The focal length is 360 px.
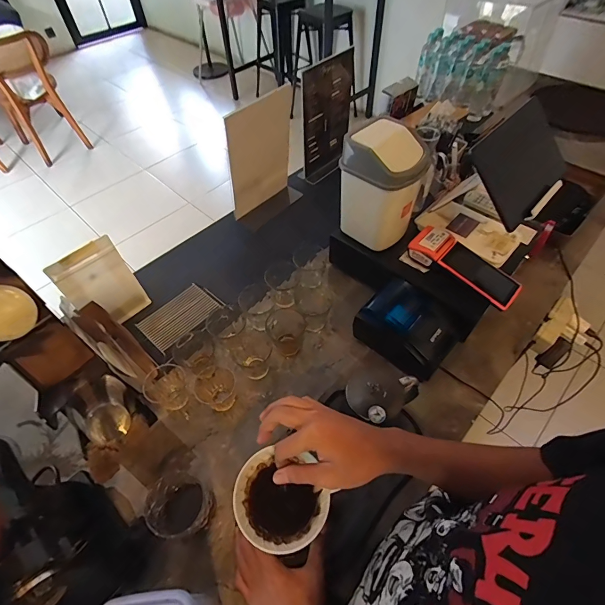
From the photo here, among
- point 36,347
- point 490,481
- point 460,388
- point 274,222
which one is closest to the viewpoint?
point 490,481

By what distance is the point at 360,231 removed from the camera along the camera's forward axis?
0.77 meters

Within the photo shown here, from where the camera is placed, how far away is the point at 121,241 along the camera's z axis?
2474 mm

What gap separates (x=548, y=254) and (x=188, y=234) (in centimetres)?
219.5

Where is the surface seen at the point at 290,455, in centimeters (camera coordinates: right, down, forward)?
(-1.4, 17.1, 40.2)

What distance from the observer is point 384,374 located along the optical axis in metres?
0.73

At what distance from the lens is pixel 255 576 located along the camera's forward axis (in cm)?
49.6

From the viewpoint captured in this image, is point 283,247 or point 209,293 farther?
point 283,247

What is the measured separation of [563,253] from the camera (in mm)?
908

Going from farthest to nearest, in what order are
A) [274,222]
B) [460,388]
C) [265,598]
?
[274,222] > [460,388] > [265,598]

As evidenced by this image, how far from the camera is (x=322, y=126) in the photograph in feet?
3.34

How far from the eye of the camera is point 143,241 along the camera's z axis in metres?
2.52

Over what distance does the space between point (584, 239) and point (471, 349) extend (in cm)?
50.1

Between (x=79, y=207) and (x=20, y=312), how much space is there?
217.7 cm

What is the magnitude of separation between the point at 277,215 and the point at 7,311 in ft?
2.45

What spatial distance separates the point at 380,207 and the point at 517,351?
0.41 meters

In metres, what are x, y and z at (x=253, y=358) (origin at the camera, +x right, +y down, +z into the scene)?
(-0.102, 0.117, 0.743)

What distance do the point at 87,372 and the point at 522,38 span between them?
5.561 ft

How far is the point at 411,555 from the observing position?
0.34 m

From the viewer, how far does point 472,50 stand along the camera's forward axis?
1129mm

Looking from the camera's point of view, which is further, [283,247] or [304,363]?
[283,247]

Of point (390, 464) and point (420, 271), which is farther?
point (420, 271)

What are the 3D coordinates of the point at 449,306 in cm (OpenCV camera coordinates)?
(29.1, 0.8, 70.9)
